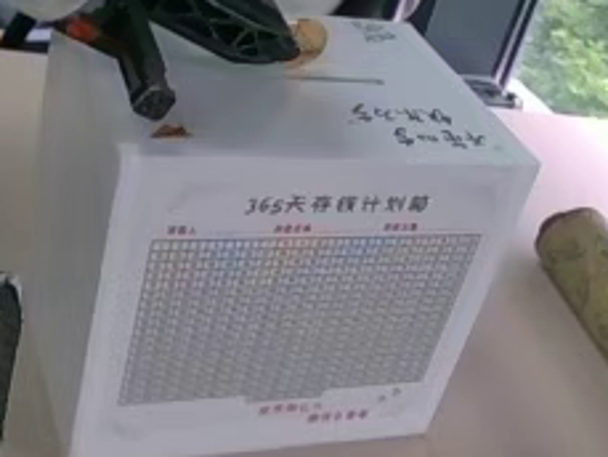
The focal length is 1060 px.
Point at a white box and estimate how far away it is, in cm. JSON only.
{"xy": [264, 280], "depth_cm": 36.8}
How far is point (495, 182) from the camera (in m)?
0.378
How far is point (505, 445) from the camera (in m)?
0.467
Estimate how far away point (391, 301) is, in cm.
39.1
